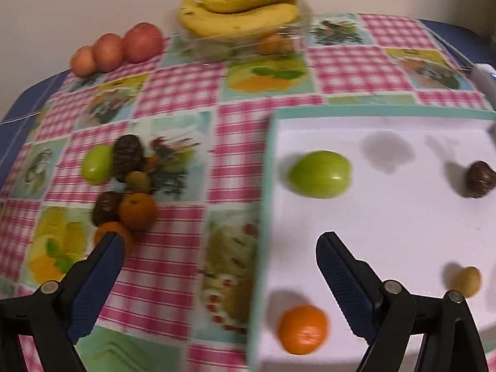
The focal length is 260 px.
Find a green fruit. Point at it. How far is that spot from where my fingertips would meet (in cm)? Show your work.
Where the fingertips would meet: pixel (220, 234), depth ≈ 12.9 cm
Green fruit: pixel (322, 174), depth ≈ 17.8 cm
Ahead = object depth − fingertip depth = 17.8 − 12.9 = 4.9 cm
Right of the fingertips ≈ 7.6 cm
Down from the fingertips ≈ -2.9 cm
Total distance = √(ahead² + right² + down²) = √(4.9² + 7.6² + (-2.9)²) = 9.5 cm
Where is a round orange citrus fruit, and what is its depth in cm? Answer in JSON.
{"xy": [304, 326], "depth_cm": 12.8}
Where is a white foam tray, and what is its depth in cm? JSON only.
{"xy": [403, 217], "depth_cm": 16.7}
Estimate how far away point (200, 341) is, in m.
0.16
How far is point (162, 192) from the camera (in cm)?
25.2
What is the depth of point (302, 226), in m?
0.19
